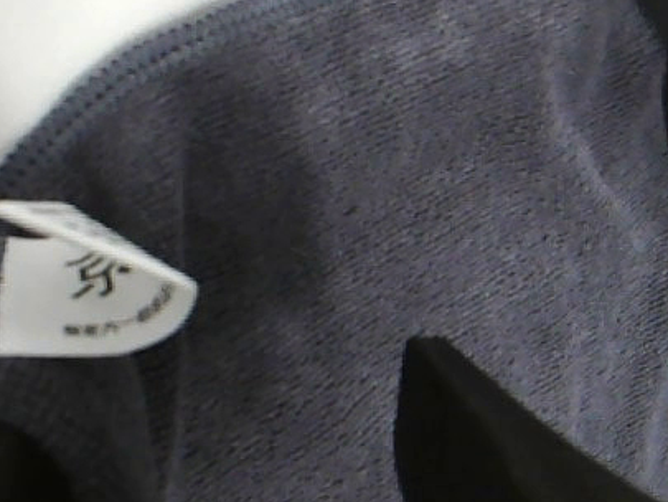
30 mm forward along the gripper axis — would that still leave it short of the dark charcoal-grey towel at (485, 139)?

Yes.

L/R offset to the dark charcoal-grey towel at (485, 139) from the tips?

5.0 cm right.

